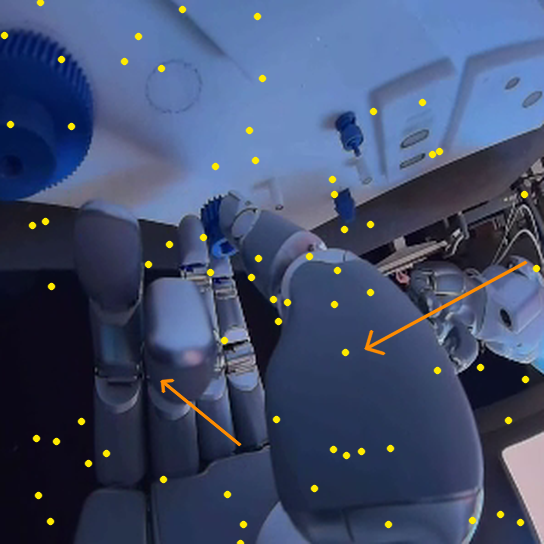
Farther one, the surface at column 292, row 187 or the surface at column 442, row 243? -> the surface at column 442, row 243
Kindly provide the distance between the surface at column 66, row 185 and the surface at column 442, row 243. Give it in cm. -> 168.0 centimeters
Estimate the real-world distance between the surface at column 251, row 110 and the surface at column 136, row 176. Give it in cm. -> 6.9 centimeters
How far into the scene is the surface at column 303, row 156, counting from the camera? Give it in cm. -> 16.8 centimeters
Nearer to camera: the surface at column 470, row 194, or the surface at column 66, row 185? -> the surface at column 66, row 185
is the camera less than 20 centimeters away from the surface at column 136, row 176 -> yes
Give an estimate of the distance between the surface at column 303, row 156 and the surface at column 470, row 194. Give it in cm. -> 43.5 centimeters
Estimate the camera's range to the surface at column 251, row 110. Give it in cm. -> 11.6 centimeters
